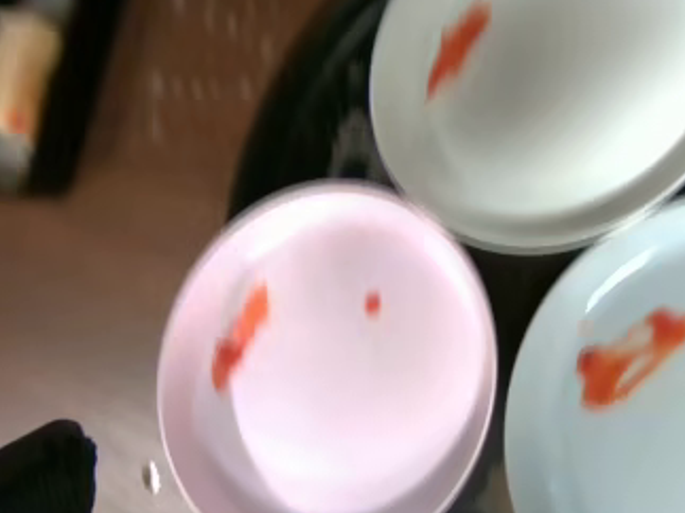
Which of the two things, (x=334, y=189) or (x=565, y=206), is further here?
(x=334, y=189)

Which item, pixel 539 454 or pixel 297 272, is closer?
pixel 539 454

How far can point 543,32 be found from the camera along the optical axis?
0.331 m

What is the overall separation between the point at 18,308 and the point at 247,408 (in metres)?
0.265

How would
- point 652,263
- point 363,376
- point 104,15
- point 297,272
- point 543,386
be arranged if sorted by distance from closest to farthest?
point 652,263 → point 543,386 → point 363,376 → point 297,272 → point 104,15

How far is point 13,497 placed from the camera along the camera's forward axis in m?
0.084

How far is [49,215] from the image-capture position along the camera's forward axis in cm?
55.9

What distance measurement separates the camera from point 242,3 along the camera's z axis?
1.538ft

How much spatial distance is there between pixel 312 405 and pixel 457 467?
0.091m

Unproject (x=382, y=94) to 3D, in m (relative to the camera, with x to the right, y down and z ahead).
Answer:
(0.022, -0.088, 0.367)

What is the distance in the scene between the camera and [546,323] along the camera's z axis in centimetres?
29.7

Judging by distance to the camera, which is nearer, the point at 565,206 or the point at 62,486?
the point at 62,486

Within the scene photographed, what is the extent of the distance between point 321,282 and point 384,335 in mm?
51

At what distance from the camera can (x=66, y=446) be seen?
0.095 metres

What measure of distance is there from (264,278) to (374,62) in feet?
0.449

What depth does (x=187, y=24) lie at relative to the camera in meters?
0.498

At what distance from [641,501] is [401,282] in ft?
0.485

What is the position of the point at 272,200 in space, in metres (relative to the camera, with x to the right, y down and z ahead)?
(-0.040, -0.034, 0.417)

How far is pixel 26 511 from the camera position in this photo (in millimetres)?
86

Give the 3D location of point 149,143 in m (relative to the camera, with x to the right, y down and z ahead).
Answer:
(-0.136, -0.082, 0.503)

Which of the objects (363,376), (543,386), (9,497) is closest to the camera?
(9,497)

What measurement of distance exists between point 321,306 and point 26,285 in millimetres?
293

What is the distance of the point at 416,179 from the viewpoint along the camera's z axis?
34.9cm
